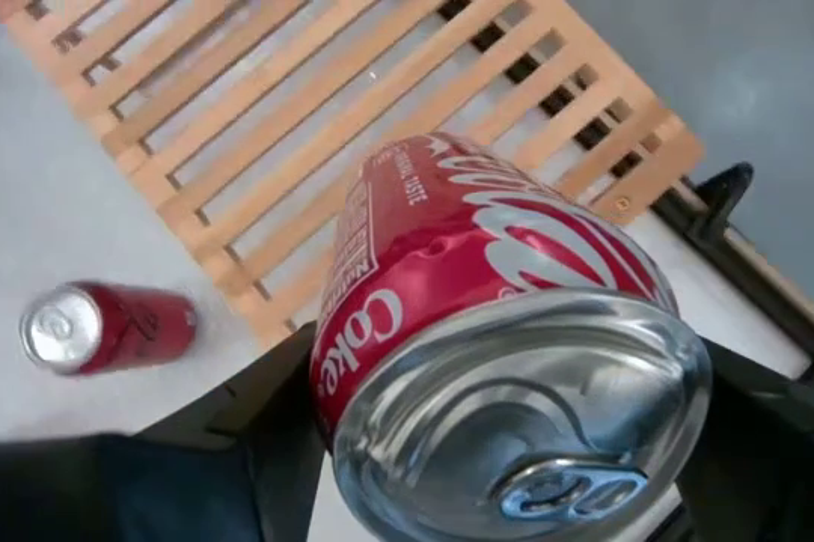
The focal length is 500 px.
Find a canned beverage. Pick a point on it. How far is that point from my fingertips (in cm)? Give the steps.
Where the fingertips would meet: pixel (488, 355), depth ≈ 10.9 cm
Canned beverage: pixel (487, 325), depth ≈ 6.7 cm
Ahead = object depth - fingertip depth = 6.7 - 10.9 = -4.2 cm
Right of the fingertips ≈ -0.4 cm
Down from the fingertips ≈ -1.1 cm
Total distance = √(ahead² + right² + down²) = √((-4.2)² + (-0.4)² + (-1.1)²) = 4.4 cm
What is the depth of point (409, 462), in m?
0.073
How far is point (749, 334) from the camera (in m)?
0.421
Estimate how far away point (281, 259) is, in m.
0.271
